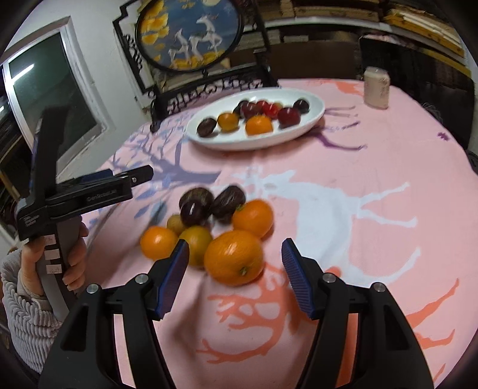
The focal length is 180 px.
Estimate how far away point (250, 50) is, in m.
0.927
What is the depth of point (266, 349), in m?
0.094
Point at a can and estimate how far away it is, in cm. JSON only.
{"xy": [377, 87], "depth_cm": 25.4}
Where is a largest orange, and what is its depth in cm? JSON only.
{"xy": [234, 257], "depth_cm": 12.2}
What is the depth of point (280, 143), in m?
0.260
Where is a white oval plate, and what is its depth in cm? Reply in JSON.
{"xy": [313, 120], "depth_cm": 22.1}
